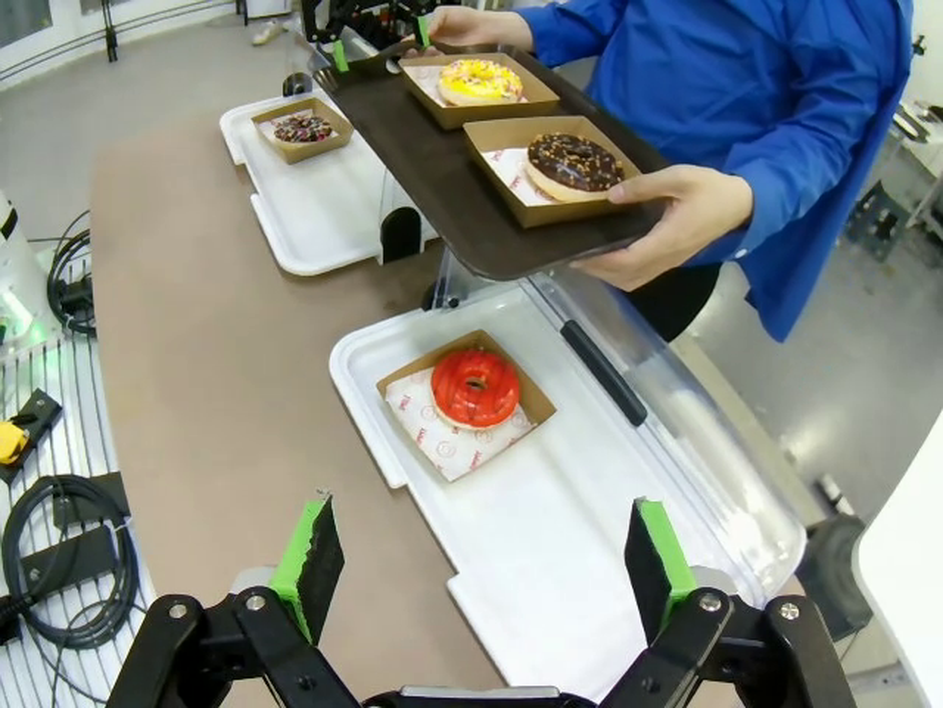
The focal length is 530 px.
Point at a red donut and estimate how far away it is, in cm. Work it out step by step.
Position in the image: (476, 387)
Edges: (433, 389), (519, 389)
Size in the image = 519 - 433 = 86 px
True size ~ 8.8 cm
Distance = focal length * true size / size in the image = 530 * 8.8 / 86 = 54.2 cm
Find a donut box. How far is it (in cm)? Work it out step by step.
Position in the image: (457, 450)
Edges: (433, 352), (501, 453)
Size in the image = sqrt((501 - 433)**2 + (453 - 352)**2) = 122 px
True size ~ 12.9 cm
Distance = focal length * true size / size in the image = 530 * 12.9 / 122 = 56.0 cm
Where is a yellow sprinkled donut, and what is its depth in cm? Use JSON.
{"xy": [469, 81], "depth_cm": 49.9}
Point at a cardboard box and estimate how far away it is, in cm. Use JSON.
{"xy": [489, 136], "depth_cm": 46.3}
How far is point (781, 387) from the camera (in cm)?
191.4
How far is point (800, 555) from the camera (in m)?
0.499
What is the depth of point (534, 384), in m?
0.555
